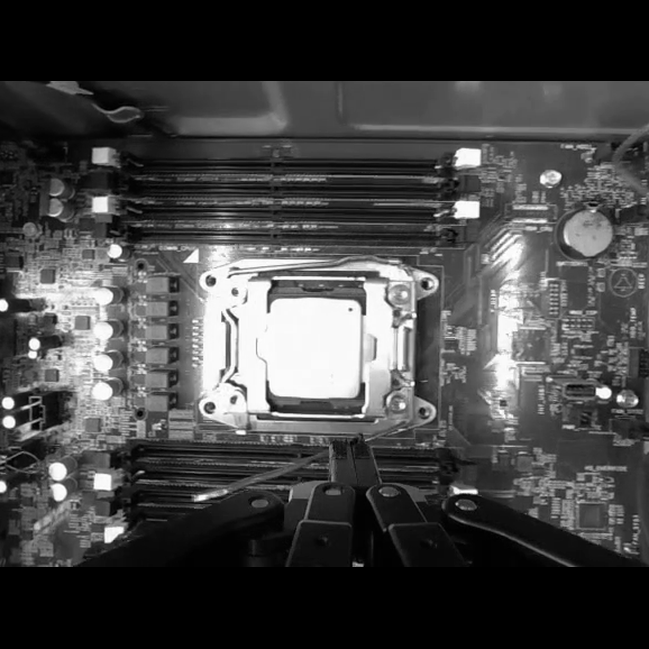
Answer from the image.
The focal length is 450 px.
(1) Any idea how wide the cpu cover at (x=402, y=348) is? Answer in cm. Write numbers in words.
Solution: nine centimetres
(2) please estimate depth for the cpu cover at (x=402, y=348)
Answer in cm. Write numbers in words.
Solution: nineteen centimetres
